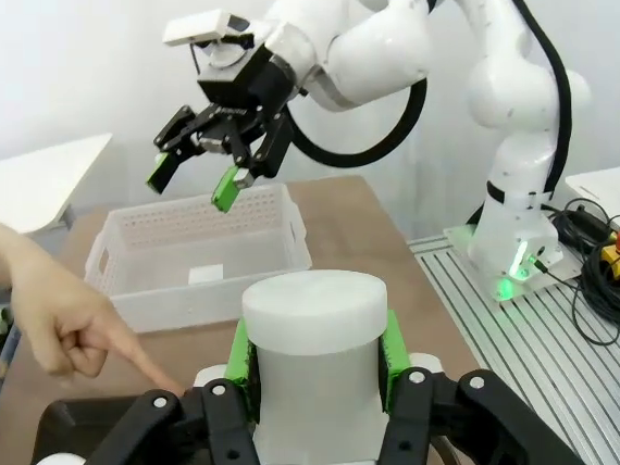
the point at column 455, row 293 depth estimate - 0.70 m.
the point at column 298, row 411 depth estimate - 0.12 m.
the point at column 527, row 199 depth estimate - 0.64 m.
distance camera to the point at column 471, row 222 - 0.87 m.
